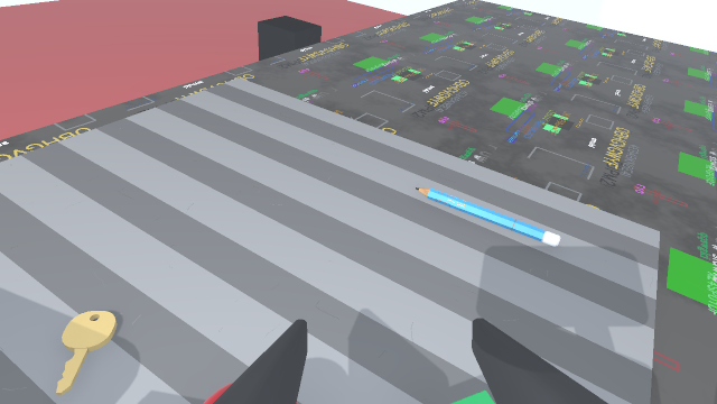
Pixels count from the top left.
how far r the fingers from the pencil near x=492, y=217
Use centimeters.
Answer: Looks like 15.5 centimeters.
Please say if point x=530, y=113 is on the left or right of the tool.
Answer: Confirmed: right.
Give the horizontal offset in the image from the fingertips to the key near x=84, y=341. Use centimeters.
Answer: Best guess: 13.2 centimeters to the left.
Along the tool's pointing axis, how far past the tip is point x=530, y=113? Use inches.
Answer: That'd be 12.4 inches.
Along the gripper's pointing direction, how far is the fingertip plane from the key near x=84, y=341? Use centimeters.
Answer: That'd be 2.7 centimeters.
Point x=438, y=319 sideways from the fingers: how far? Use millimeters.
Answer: 29 millimeters to the right to line up with point x=438, y=319.
